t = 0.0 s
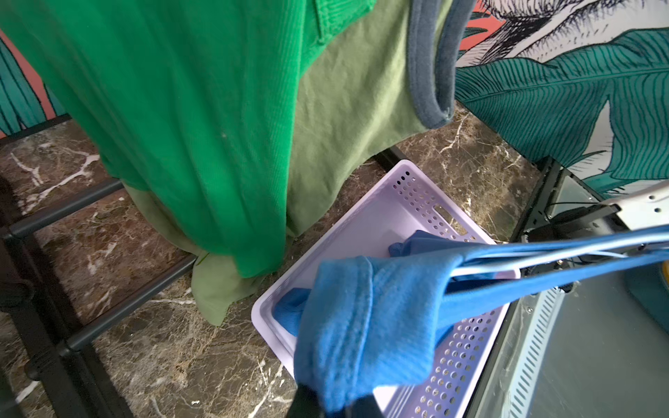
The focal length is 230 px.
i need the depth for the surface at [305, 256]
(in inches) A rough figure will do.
about 12 inches

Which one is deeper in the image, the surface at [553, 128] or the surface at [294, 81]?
the surface at [553, 128]

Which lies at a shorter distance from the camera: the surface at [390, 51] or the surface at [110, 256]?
the surface at [390, 51]

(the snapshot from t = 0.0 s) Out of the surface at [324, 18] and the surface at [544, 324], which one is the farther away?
the surface at [544, 324]

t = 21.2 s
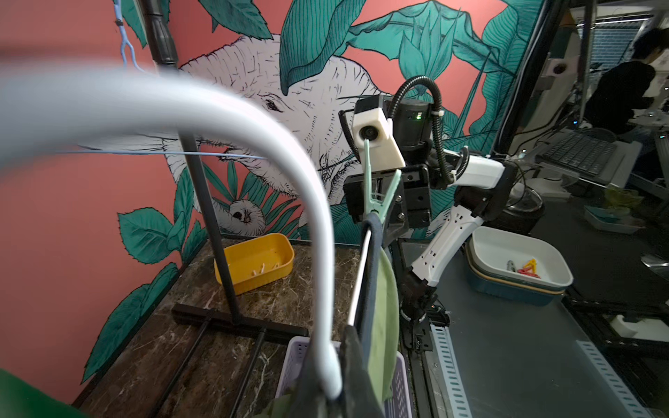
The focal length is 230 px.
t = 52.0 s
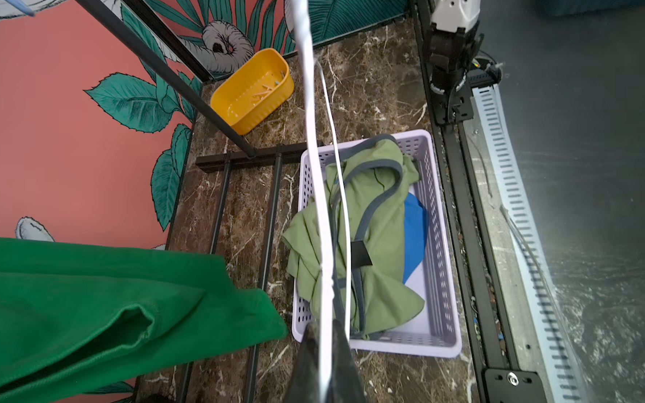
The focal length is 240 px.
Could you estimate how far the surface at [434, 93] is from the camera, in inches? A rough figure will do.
about 21 inches

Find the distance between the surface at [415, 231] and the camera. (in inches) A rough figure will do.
about 18 inches

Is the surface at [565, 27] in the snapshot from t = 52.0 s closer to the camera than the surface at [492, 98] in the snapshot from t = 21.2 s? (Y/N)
Y

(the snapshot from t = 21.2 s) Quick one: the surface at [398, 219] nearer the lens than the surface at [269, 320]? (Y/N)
Y

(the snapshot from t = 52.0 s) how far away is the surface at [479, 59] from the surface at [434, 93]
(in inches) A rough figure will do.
about 5 inches

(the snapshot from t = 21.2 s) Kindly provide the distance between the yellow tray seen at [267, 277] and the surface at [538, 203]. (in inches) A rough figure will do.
about 38 inches

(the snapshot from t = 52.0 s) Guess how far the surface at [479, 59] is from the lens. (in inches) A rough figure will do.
about 21 inches

